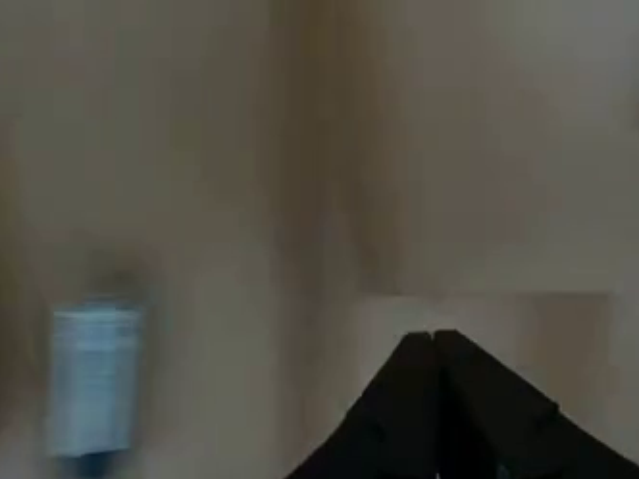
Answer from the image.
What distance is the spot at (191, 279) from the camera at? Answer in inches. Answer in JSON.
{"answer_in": 5}

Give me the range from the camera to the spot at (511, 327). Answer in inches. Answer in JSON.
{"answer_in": 5}

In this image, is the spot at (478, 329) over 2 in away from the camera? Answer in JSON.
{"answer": true}

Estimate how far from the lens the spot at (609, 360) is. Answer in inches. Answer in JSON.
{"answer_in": 5}

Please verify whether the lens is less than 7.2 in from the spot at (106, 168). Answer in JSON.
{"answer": true}

